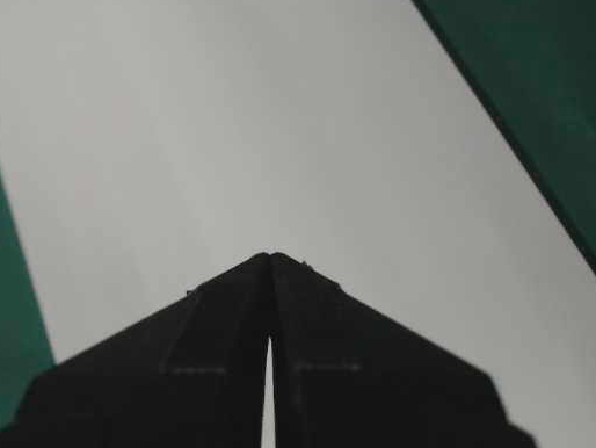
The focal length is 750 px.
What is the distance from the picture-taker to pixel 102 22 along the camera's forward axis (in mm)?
417

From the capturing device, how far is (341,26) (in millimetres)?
402

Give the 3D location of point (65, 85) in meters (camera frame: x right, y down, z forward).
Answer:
(-0.123, -0.073, 0.399)

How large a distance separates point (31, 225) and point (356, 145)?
16.3cm

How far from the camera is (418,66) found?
391mm

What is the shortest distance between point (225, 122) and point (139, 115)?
1.78 inches

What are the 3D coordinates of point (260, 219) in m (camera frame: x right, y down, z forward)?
(-0.018, -0.002, 0.357)

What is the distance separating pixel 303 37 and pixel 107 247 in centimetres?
15.0

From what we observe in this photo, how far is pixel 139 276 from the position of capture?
1.143 feet

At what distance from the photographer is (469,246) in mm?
347

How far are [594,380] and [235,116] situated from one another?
0.21 m

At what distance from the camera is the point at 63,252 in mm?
356

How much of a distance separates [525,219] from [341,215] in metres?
0.09

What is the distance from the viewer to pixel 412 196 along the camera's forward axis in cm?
35.9

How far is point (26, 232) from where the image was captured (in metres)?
0.36

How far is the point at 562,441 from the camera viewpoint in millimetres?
308

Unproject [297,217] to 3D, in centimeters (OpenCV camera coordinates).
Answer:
(0.0, -0.3, 35.6)
